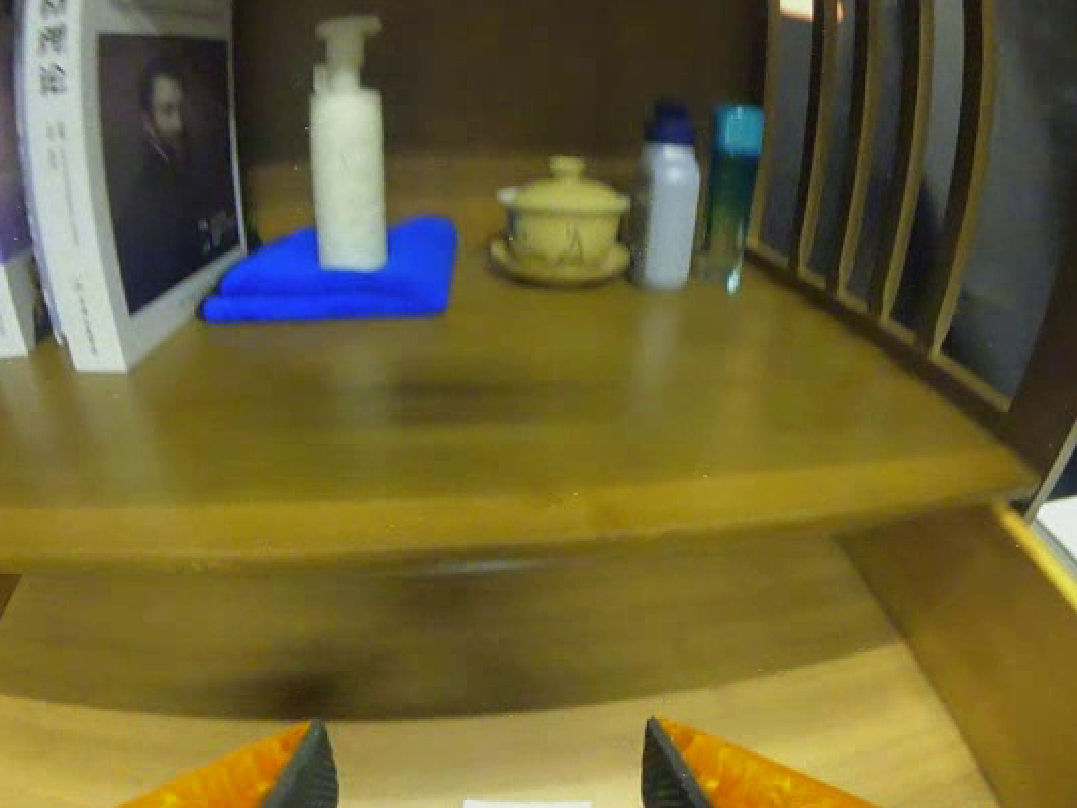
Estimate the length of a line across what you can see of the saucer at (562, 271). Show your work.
True size ≈ 8.2 cm
Opposite edges: (491, 259), (624, 266)
Size in pixels = √((624 − 491)² + (266 − 259)²) = 133 px
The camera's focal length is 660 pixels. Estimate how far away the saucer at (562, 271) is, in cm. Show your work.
Distance from the camera = focal length × true size / size in pixels = 660 × 8.2 / 133 = 40.7 cm
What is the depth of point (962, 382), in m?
0.265
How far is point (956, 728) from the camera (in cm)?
22.9
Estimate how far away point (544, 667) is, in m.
0.282
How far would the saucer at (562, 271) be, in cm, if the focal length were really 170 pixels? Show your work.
Distance from the camera = focal length × true size / size in pixels = 170 × 8.2 / 133 = 10.5 cm
